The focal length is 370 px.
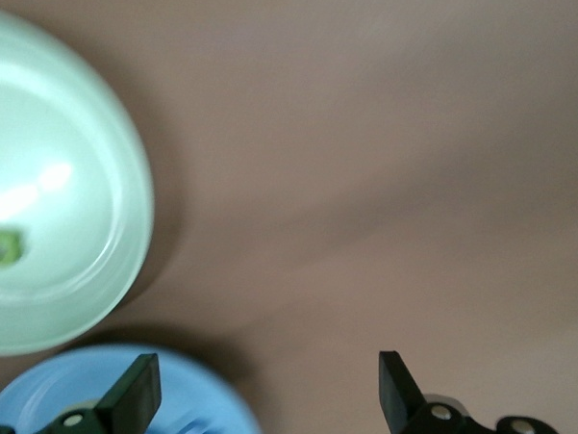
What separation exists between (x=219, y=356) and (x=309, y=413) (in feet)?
0.281

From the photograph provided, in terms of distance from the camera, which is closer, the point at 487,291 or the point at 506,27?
the point at 506,27

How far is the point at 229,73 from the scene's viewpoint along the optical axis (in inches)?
8.84

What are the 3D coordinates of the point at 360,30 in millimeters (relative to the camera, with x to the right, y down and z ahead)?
(43, -112, 222)

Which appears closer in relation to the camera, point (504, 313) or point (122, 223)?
point (122, 223)

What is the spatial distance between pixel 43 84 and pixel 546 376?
1.322ft

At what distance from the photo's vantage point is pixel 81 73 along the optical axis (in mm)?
203

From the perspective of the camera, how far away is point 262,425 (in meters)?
0.285

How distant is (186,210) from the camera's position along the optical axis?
243 mm

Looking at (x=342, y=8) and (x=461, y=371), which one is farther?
(x=461, y=371)

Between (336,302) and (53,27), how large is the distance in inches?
9.61

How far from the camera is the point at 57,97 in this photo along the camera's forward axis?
20.9 centimetres

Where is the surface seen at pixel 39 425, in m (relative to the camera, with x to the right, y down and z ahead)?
(-0.169, 0.141, 0.251)

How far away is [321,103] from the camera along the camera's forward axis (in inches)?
9.10

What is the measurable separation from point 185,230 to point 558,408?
0.326m

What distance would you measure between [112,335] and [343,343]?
165mm

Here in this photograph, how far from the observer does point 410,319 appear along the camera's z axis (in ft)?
0.889

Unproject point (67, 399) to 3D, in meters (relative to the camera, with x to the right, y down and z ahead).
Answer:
(-0.151, 0.125, 0.252)

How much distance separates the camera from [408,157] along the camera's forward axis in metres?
0.242

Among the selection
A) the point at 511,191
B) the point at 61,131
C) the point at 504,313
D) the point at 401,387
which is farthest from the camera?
the point at 504,313

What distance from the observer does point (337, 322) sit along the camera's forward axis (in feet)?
0.881

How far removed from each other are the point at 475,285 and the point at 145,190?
0.766 ft

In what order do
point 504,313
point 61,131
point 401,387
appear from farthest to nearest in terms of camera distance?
1. point 504,313
2. point 61,131
3. point 401,387
